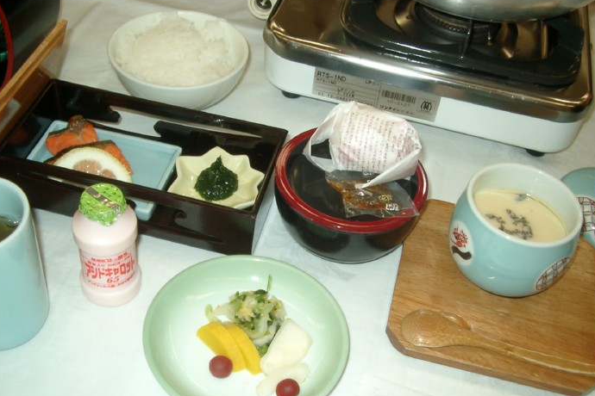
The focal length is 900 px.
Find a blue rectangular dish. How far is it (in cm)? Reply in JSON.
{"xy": [138, 157], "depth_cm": 67.7}
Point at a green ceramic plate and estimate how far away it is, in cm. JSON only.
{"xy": [240, 387], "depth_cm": 56.9}
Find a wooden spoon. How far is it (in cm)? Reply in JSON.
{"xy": [464, 335], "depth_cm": 59.5}
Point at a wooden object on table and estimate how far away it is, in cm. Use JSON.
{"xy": [499, 315], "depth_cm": 61.3}
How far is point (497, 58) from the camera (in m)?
0.666
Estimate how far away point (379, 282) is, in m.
0.640
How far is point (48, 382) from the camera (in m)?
0.563
